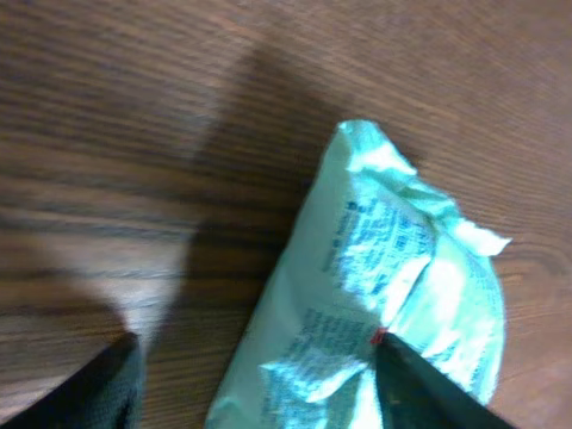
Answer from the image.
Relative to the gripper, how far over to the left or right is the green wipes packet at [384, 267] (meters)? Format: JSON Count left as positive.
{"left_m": -0.029}
